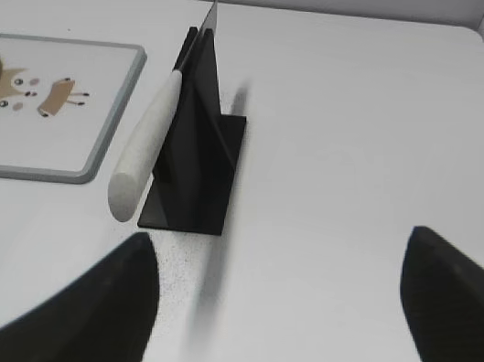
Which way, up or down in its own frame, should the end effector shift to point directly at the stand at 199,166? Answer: down
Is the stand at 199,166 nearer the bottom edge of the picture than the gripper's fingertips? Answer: no
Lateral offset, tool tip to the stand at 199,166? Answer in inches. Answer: 2.9 left
